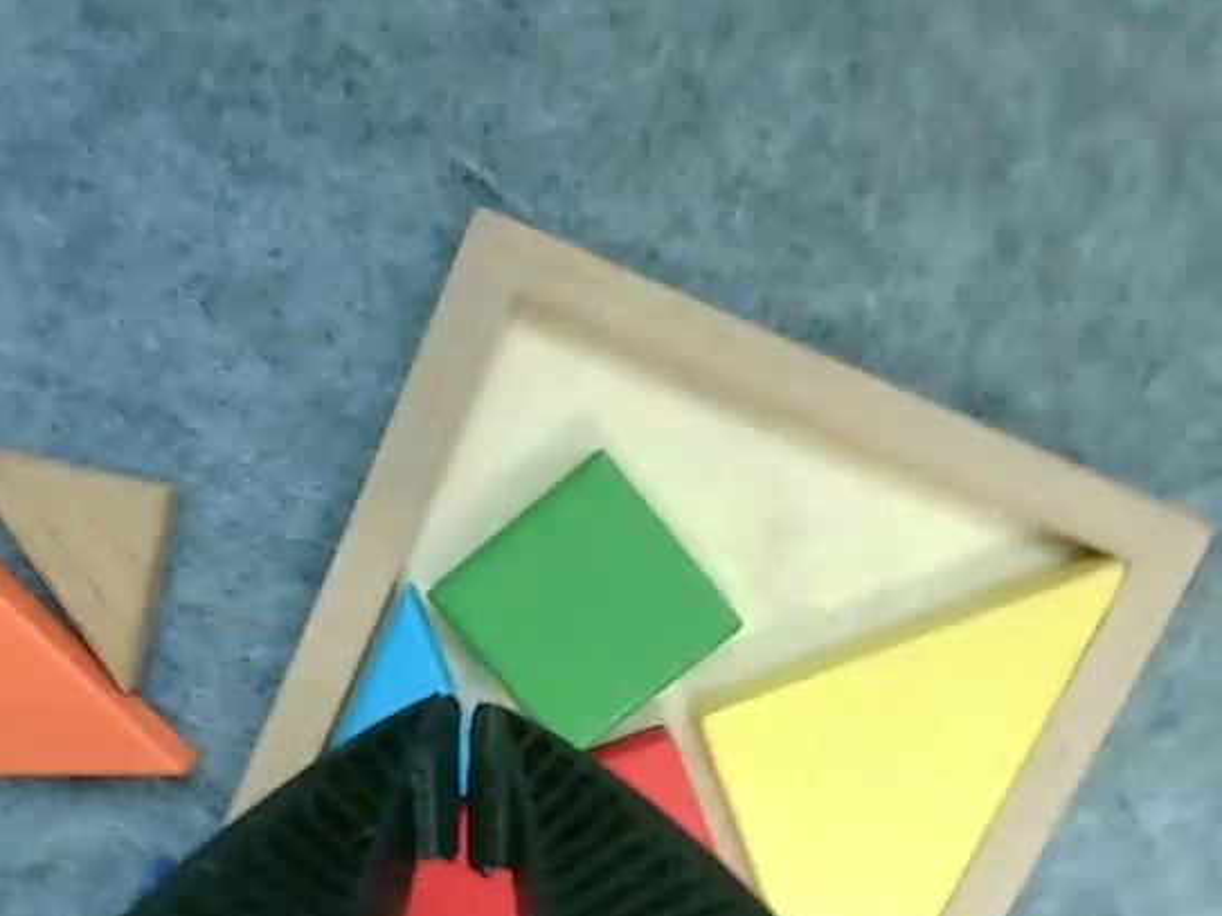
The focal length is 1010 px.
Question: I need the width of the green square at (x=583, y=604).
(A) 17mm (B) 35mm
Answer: (B)

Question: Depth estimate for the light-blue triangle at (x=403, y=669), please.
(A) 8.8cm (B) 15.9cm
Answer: (B)

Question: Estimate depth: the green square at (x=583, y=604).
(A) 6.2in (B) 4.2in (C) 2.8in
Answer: (A)

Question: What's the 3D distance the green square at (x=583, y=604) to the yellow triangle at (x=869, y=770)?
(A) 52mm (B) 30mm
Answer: (A)

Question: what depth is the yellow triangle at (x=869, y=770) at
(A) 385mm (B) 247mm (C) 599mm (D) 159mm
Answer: (D)

